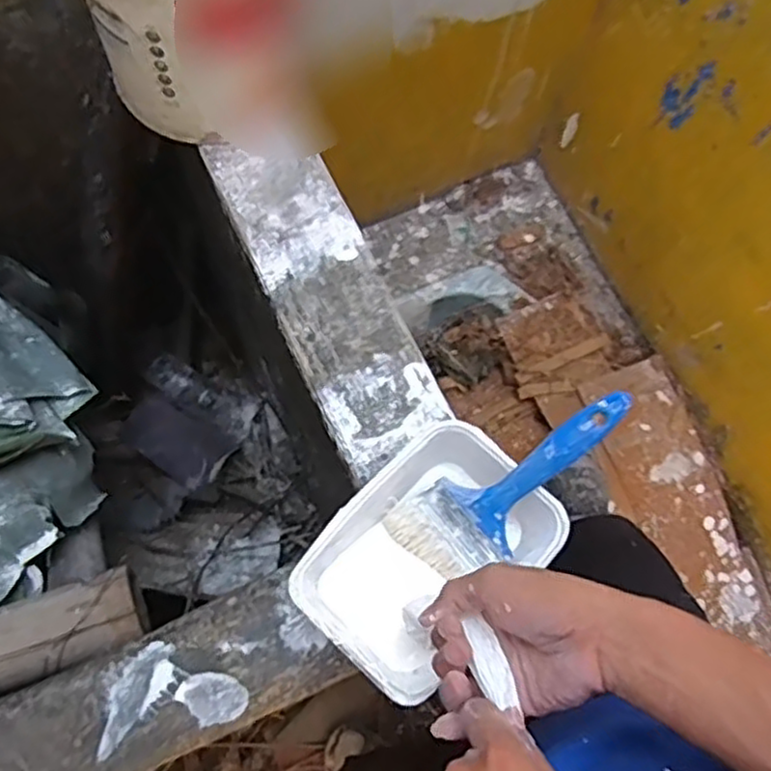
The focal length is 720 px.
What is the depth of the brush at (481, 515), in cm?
49.1
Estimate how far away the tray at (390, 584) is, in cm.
51.1
